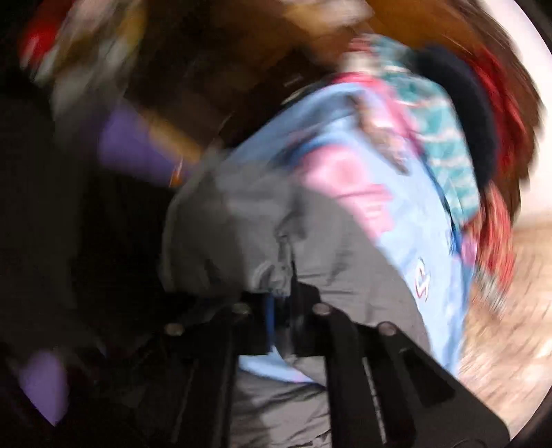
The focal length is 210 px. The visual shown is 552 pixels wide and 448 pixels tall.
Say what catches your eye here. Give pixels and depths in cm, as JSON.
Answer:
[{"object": "grey jacket", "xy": [241, 224], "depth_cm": 12.0}]

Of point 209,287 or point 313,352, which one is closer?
point 313,352

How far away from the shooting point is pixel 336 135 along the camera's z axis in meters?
0.220

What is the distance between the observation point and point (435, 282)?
0.339 meters

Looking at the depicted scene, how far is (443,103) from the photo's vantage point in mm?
293

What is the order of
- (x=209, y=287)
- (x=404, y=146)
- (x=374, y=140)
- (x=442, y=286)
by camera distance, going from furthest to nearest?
(x=442, y=286) > (x=404, y=146) > (x=374, y=140) > (x=209, y=287)

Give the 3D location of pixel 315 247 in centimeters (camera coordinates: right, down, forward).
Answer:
(2.3, 1.8, 13.0)

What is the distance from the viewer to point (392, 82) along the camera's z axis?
328 millimetres

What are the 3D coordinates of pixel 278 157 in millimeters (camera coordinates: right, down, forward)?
(1, -71, 242)

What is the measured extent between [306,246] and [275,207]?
31mm

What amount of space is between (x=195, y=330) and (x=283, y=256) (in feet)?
0.216

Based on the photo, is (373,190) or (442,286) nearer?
(373,190)

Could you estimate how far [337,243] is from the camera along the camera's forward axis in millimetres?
142

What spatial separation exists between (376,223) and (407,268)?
0.338ft

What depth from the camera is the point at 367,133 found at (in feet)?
0.793

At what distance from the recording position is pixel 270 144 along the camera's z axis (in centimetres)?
27.8

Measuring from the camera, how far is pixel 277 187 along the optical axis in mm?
138

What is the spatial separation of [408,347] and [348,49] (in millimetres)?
542
